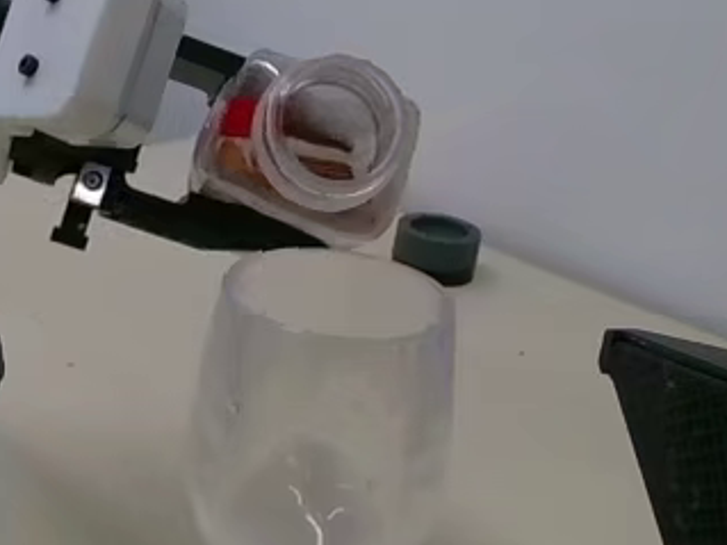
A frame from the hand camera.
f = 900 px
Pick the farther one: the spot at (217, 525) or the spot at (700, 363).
The spot at (217, 525)
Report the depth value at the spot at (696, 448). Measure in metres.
About 0.090 m
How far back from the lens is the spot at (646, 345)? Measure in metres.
About 0.101 m
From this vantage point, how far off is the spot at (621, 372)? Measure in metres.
About 0.106 m
